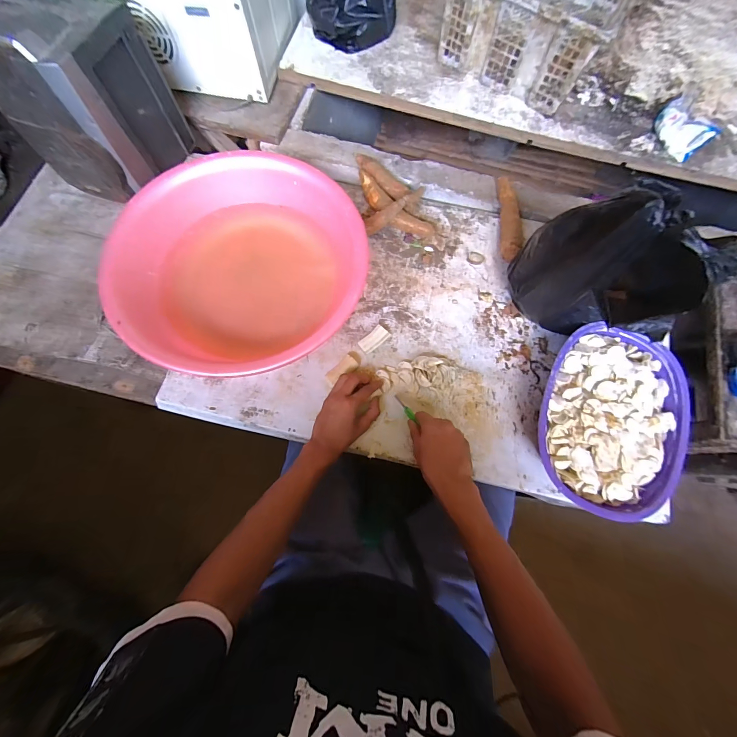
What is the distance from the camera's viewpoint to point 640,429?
20.02 inches

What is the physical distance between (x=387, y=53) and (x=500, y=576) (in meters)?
1.051

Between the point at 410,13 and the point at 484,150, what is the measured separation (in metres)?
0.743

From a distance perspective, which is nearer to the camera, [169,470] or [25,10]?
[25,10]

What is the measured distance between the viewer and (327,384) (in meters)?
0.573

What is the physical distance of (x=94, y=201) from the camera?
70.9cm

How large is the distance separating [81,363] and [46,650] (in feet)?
2.738

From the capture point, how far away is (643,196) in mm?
345

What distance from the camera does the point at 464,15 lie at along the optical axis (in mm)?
659

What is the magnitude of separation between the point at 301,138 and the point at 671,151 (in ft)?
2.660

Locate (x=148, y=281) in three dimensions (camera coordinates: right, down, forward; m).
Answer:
(-0.397, -0.156, 0.585)

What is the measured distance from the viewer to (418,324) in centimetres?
62.3

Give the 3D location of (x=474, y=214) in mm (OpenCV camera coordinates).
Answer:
(228, -331, 697)

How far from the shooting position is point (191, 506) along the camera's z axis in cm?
119.4

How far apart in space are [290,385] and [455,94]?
29.56 inches

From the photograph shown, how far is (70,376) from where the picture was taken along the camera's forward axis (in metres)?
0.585

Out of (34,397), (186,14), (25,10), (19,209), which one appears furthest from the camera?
(34,397)

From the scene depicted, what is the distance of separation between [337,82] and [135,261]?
0.593 meters

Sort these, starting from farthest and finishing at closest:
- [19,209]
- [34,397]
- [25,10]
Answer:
[34,397] → [19,209] → [25,10]

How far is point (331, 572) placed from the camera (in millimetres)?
447

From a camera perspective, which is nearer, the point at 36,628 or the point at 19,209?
the point at 19,209

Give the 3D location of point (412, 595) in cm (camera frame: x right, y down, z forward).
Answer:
(5.8, 30.4, 43.6)
